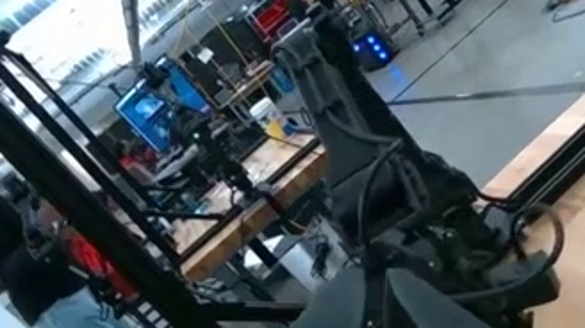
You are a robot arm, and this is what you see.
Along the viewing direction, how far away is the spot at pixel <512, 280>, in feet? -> 1.6
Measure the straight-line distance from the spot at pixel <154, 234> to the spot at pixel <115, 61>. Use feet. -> 10.8
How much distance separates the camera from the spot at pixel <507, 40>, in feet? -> 15.2
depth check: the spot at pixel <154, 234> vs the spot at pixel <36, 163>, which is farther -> spot at pixel <154, 234>
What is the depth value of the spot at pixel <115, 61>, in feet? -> 16.6
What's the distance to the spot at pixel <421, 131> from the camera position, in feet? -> 13.9
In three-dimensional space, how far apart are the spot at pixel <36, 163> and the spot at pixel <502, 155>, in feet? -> 9.1
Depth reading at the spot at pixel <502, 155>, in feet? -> 10.0
